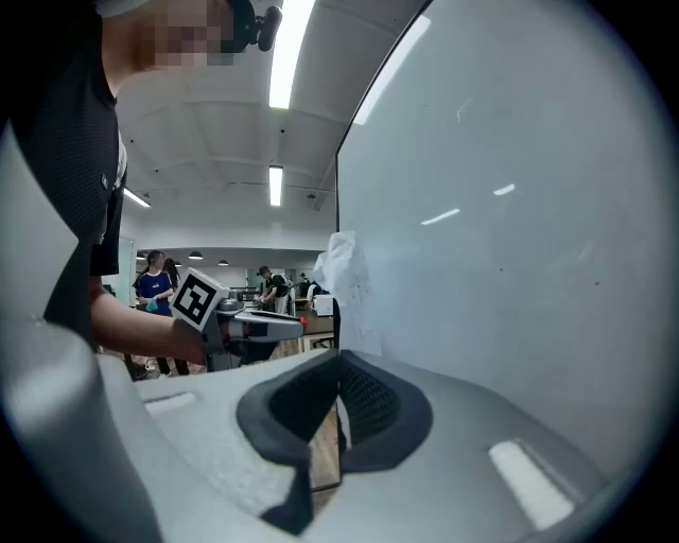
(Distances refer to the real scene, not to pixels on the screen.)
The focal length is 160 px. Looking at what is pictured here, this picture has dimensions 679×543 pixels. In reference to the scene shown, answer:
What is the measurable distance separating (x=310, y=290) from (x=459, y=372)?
281.6 centimetres

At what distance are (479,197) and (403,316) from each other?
0.186 m

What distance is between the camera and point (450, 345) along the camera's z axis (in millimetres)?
151

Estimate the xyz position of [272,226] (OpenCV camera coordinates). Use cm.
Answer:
(-185.5, -118.4, 406.5)

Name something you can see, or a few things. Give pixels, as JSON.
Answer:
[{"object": "whiteboard", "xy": [510, 211]}, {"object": "paper", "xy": [345, 279]}]

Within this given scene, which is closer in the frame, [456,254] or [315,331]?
[456,254]

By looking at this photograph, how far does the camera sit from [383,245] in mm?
293

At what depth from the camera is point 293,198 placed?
13.425 ft

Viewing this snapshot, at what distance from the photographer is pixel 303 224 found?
4.415m

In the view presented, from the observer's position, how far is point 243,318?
0.202m

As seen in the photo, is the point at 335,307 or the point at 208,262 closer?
the point at 335,307

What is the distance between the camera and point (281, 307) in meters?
3.394

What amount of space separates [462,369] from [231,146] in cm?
390.4

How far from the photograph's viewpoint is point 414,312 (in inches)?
8.36

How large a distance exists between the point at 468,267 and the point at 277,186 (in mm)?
3040

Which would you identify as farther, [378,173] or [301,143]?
[301,143]

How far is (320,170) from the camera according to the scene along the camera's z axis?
320.8cm

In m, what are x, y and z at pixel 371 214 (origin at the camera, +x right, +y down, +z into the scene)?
(0.068, -0.121, 0.336)
